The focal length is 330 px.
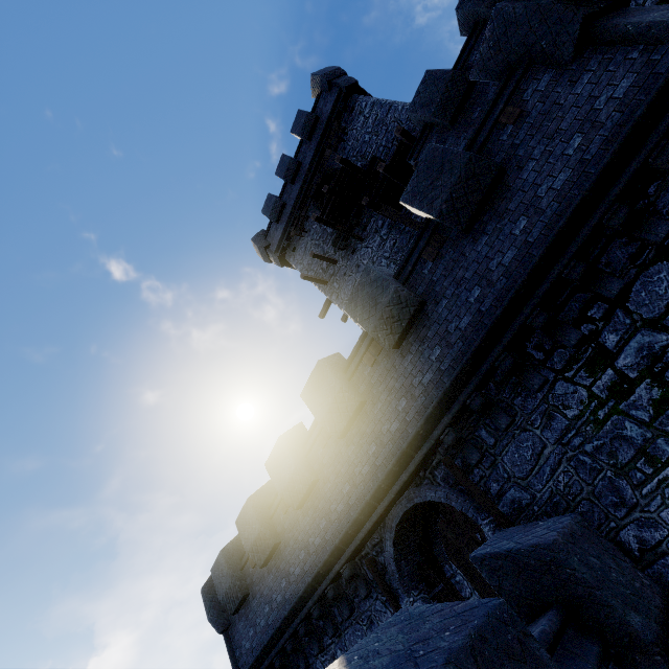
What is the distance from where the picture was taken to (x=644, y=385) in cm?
527

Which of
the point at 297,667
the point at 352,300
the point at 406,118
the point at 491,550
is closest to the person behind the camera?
the point at 491,550

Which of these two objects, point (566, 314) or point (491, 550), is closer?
point (491, 550)

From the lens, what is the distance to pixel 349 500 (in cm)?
890

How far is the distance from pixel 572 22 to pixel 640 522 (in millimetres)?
8202

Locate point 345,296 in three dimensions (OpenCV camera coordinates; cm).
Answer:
(56, -194, 1700)

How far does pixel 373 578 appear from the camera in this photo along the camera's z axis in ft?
28.5

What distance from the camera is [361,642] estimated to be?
344cm

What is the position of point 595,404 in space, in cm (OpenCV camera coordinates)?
(444, 118, 569)

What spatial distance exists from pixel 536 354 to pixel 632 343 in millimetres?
1399

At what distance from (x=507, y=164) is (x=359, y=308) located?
4345 millimetres

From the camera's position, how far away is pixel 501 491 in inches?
262

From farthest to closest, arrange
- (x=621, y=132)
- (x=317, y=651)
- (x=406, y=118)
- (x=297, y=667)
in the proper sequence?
1. (x=406, y=118)
2. (x=297, y=667)
3. (x=317, y=651)
4. (x=621, y=132)

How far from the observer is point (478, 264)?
6898mm

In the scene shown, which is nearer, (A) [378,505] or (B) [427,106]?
(A) [378,505]

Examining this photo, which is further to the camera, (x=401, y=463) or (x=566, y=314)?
(x=401, y=463)

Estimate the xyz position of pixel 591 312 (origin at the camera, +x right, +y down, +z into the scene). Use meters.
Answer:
(4.48, -0.39, 5.84)

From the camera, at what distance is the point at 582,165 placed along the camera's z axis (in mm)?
5715

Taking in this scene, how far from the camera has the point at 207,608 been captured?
13.2 meters

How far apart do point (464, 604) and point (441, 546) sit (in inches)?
281

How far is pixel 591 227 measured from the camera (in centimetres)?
561

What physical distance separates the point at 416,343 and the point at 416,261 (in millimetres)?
1935

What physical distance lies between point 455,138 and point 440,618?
39.3 ft
